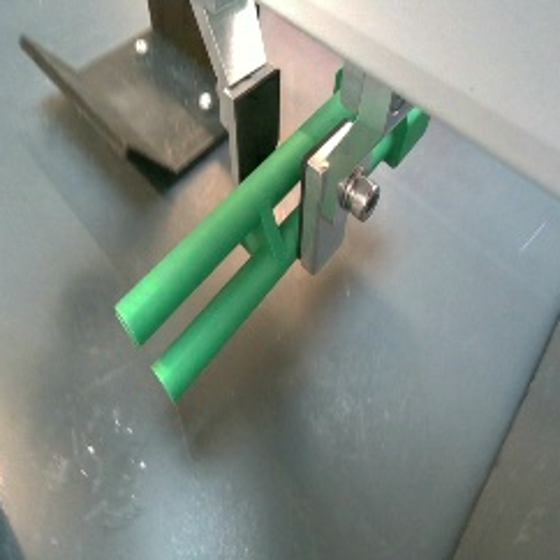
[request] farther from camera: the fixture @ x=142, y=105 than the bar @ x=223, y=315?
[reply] yes
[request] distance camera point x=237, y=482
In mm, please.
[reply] roughly 154 mm
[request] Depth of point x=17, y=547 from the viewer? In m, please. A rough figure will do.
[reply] roughly 0.14 m
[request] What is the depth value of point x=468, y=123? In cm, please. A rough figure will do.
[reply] roughly 6 cm
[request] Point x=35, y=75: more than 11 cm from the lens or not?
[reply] yes
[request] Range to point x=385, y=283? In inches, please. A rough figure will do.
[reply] roughly 8 in
